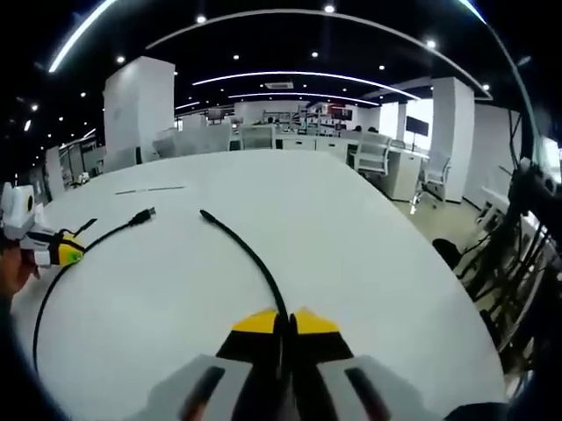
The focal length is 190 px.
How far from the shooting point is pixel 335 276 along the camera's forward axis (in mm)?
158

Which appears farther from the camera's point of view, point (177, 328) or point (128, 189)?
point (128, 189)

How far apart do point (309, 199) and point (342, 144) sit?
2.130 m

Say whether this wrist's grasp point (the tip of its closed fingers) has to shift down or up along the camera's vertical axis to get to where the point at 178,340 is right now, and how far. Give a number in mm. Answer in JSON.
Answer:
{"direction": "down", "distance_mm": 28}

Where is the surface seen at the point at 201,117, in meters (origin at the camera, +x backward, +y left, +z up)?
(-2.050, 1.115, 1.444)

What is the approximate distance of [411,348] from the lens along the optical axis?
0.085 metres

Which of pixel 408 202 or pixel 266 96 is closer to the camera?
pixel 408 202

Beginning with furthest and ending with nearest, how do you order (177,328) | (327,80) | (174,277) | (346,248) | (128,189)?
(327,80) > (128,189) > (346,248) > (174,277) > (177,328)

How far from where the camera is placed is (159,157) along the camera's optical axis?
7.115ft

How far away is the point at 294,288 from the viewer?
5.82 inches

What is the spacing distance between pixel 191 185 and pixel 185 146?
86.0 centimetres

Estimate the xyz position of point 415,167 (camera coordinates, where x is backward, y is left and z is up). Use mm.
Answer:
(-2113, -1953, 815)

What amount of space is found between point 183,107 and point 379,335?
7892 millimetres

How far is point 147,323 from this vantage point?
0.101 m

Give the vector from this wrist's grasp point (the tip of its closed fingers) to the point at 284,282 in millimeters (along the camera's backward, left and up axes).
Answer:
(-26, 10, 4)

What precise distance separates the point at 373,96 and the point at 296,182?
288.51 inches

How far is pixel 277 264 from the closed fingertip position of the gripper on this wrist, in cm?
5.2

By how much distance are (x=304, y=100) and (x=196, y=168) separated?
6.543 meters

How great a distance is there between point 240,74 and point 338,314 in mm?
5724

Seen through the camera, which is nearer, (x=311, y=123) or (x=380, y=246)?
(x=380, y=246)

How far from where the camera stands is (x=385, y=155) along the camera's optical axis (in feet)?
6.793

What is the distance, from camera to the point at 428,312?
0.355ft

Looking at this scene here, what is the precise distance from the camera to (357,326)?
0.365 feet

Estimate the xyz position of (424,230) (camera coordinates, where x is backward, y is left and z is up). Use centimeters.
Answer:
(-176.3, -172.2, -8.6)

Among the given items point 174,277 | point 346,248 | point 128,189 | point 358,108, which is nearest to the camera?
point 174,277

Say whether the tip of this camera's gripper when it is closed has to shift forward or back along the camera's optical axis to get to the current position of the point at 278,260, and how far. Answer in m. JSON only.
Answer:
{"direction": "forward", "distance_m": 0.052}

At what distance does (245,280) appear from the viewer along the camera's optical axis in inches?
6.08
